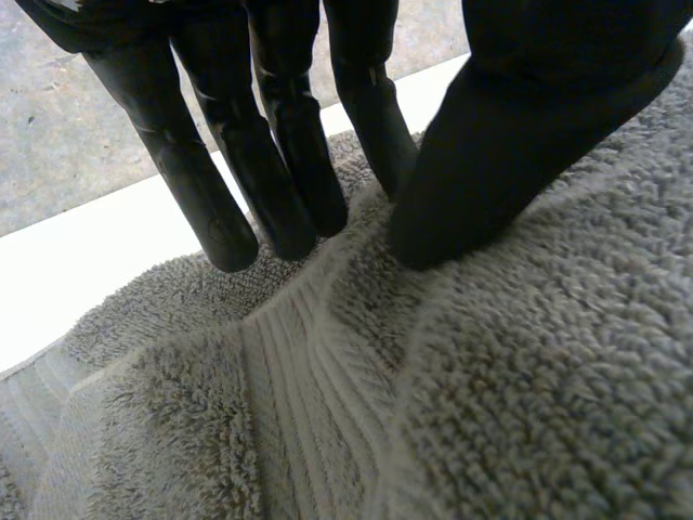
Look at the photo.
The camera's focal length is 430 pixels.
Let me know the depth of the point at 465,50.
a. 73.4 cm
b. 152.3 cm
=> a
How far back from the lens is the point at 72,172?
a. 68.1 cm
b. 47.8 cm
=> b
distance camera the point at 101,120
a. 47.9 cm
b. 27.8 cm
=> a
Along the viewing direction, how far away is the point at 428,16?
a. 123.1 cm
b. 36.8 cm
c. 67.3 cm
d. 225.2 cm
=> c
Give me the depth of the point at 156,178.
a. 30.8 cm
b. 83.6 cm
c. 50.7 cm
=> c
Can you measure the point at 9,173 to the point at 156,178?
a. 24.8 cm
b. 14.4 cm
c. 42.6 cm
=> b
